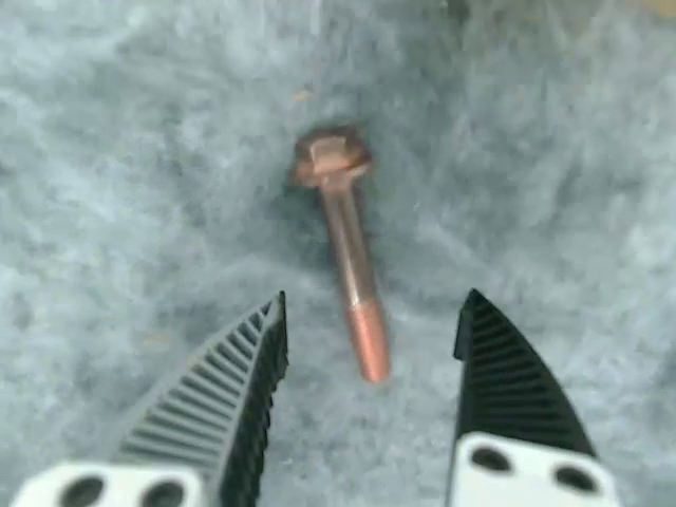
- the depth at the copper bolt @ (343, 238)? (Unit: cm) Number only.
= 13.3
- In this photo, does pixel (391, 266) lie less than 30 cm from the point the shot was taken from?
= Yes.
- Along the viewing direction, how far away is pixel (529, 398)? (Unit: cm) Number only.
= 9.0
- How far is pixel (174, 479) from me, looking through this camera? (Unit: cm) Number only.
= 7.1
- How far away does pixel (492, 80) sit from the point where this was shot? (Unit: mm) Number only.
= 135
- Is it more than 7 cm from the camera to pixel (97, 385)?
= Yes.
